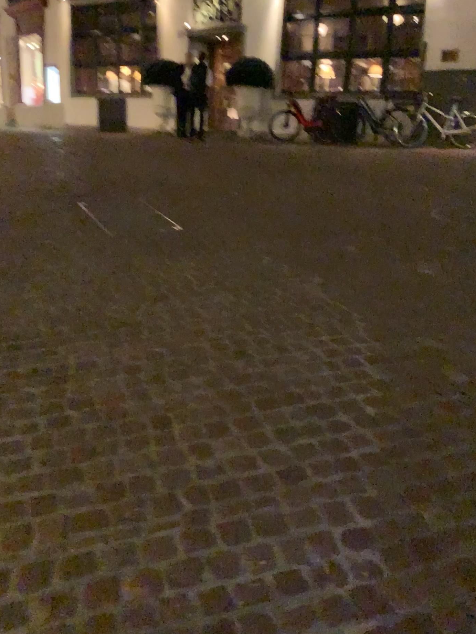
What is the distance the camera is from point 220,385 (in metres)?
2.38

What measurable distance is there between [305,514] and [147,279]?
7.01 ft

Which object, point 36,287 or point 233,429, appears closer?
point 233,429

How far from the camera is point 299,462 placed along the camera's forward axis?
1.92m

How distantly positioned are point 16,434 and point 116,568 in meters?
0.75

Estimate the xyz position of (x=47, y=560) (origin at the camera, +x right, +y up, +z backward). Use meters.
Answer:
(-0.52, -0.67, -1.51)

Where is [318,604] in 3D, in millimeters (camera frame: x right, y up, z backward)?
(208, -744, -1428)

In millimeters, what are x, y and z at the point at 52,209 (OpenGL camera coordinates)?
(-1683, 972, -4935)

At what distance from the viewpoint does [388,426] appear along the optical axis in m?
2.14

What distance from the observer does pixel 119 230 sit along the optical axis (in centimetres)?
445

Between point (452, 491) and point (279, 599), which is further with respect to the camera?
point (452, 491)

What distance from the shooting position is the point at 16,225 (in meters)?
4.47

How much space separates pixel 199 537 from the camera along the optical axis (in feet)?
5.24

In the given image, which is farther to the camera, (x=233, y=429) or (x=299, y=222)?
(x=299, y=222)

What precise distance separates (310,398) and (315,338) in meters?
0.56

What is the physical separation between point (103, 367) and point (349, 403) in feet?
3.59

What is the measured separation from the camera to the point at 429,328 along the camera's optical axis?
2.98 metres

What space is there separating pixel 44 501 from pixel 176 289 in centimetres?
182

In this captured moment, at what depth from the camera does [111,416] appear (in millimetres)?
2135

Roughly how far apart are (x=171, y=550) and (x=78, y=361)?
46.8 inches

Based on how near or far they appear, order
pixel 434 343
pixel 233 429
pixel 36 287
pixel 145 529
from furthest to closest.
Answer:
pixel 36 287 > pixel 434 343 > pixel 233 429 > pixel 145 529

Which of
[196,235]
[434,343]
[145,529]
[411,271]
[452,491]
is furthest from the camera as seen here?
[196,235]

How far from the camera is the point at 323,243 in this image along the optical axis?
4385mm
